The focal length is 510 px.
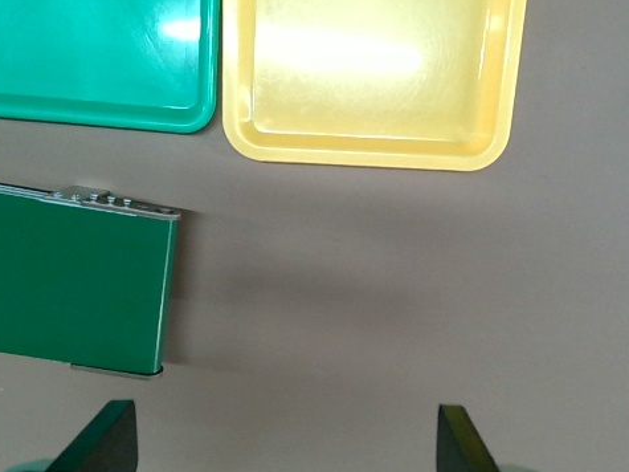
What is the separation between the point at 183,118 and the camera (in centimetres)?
47.6

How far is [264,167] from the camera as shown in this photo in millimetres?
504

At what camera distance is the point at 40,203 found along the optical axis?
44.1cm

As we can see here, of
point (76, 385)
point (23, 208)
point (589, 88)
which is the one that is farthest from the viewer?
point (76, 385)

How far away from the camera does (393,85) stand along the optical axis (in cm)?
48.4

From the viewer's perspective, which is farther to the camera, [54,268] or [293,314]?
[293,314]

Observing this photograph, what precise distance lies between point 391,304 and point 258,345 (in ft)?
0.48

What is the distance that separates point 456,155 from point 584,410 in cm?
33.2

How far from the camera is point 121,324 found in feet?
1.54

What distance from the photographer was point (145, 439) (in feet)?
1.89

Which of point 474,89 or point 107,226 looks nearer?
point 107,226

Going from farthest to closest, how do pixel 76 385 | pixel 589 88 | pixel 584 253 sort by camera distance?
pixel 76 385 > pixel 584 253 > pixel 589 88

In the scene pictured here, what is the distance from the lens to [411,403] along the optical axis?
565 millimetres

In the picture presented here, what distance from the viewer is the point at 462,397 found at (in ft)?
1.85

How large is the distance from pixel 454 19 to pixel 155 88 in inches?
11.34

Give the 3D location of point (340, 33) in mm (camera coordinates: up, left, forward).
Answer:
(188, -25, 473)

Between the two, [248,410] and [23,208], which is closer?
[23,208]

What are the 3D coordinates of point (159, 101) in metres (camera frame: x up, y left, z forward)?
(0.128, 0.147, 0.488)

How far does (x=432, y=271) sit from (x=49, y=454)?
47.4cm

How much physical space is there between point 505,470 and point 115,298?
468 mm

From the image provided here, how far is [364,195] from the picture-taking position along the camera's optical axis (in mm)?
510

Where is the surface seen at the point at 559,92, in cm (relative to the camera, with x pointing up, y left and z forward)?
(13.9, -23.6, 48.5)

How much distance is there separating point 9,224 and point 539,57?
50.4 cm
